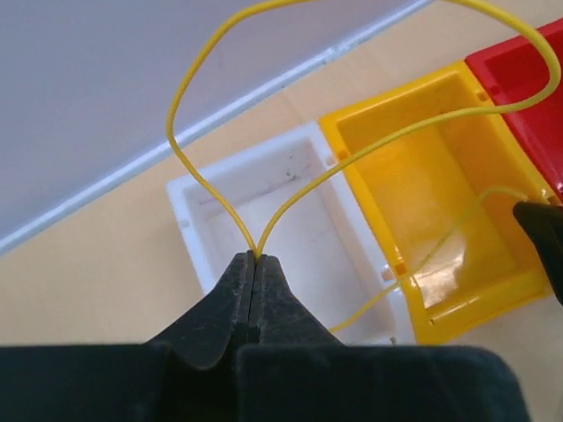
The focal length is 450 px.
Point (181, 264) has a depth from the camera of 38.0 centimetres.
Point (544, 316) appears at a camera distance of 35.1 centimetres.
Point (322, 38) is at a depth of 41.2 centimetres.
